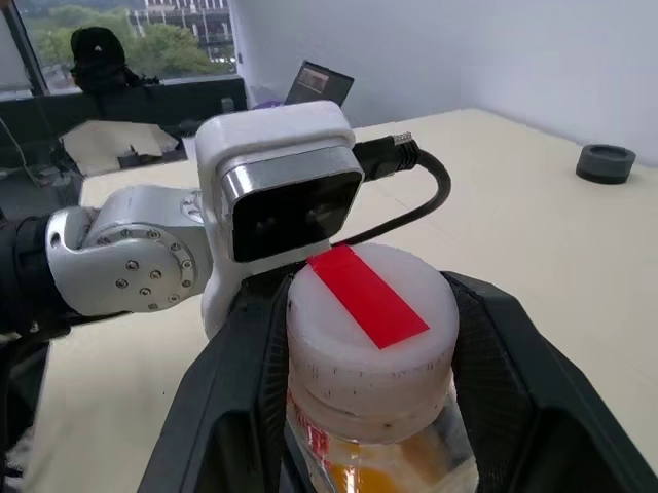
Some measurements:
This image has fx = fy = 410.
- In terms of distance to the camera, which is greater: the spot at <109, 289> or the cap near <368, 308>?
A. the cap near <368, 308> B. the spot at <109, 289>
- B. the spot at <109, 289>
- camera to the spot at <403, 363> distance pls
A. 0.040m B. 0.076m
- B. 0.076m
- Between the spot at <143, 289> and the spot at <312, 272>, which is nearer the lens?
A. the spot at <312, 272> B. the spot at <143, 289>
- A. the spot at <312, 272>
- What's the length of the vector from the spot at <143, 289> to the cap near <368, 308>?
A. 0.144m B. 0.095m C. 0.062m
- A. 0.144m
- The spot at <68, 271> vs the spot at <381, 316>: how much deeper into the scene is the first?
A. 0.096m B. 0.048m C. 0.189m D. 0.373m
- A. 0.096m
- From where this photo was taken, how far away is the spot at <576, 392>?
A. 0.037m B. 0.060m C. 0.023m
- B. 0.060m
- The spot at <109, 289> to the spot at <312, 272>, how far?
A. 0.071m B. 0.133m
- B. 0.133m
